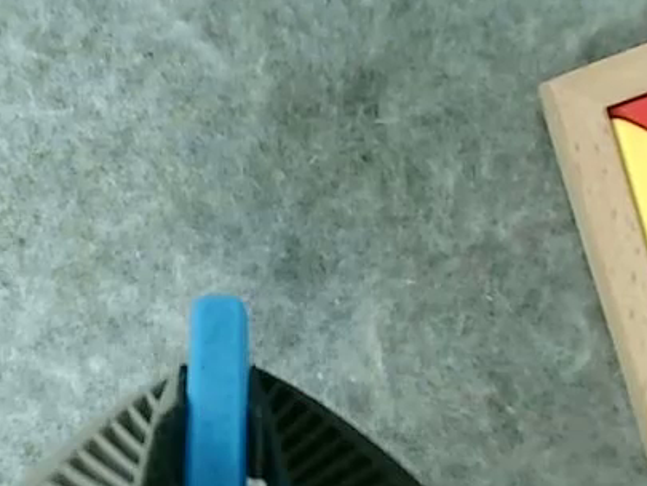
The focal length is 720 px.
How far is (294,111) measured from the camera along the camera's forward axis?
6.13 inches

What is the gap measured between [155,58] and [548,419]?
0.381ft

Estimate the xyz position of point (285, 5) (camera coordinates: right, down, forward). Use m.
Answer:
(-0.008, -0.049, 0.154)

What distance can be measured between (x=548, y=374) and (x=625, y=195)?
0.041m

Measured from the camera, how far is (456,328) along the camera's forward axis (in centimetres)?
16.1

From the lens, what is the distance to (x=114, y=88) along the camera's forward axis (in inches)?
6.02

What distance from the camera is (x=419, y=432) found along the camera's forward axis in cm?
16.4

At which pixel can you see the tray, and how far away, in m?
(601, 211), 0.157 m

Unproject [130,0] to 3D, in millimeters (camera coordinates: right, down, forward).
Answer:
(-40, -50, 152)

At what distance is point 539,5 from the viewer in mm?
158

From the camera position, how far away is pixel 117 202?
6.08 inches

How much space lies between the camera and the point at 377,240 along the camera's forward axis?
6.24 inches

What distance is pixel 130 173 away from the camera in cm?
15.4

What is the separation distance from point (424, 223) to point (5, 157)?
91mm
